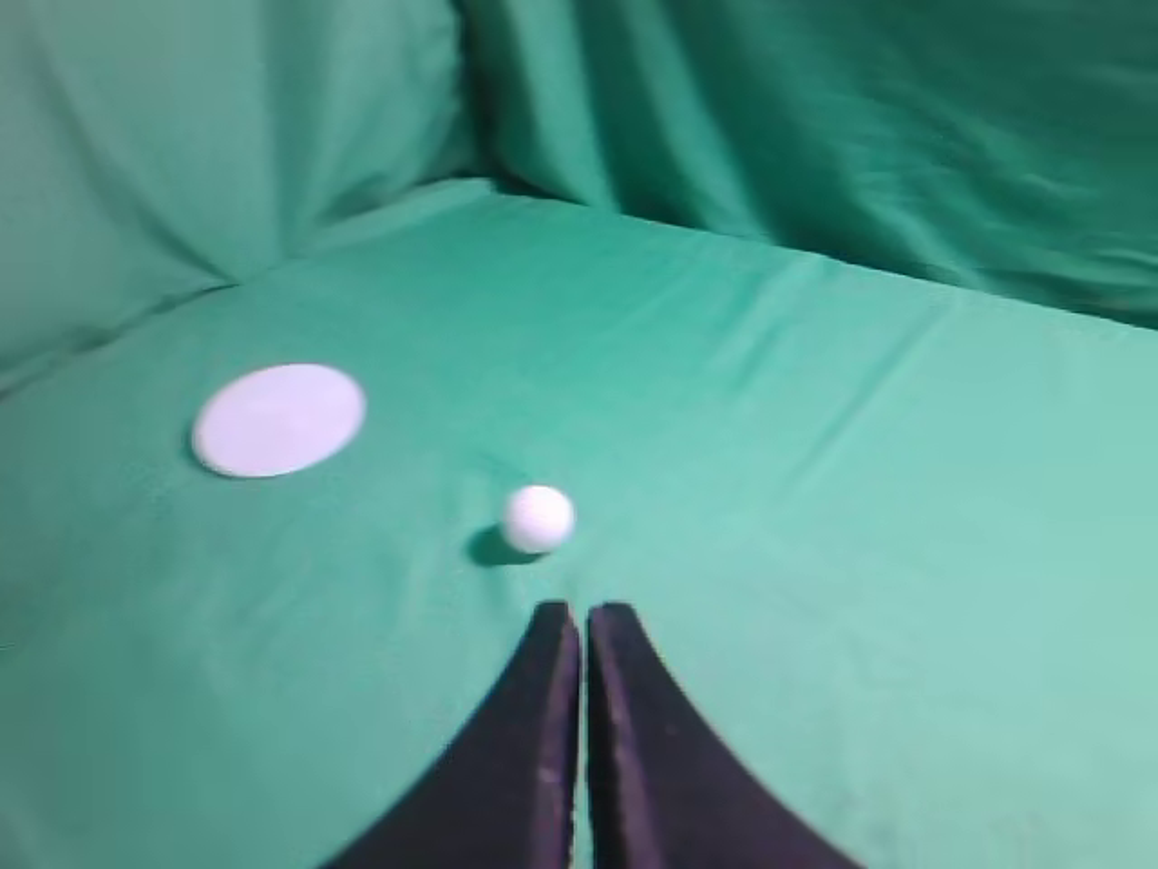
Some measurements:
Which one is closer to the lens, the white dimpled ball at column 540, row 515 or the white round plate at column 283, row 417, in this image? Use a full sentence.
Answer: Of the white round plate at column 283, row 417 and the white dimpled ball at column 540, row 515, the one nearer the lens is the white dimpled ball.
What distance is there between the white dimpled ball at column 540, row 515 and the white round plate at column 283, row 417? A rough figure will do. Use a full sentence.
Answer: The segment joining the white dimpled ball at column 540, row 515 and the white round plate at column 283, row 417 has a length of 26 cm.
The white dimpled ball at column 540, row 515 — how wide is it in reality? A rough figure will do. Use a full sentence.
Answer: The white dimpled ball at column 540, row 515 is approximately 4 cm in width.
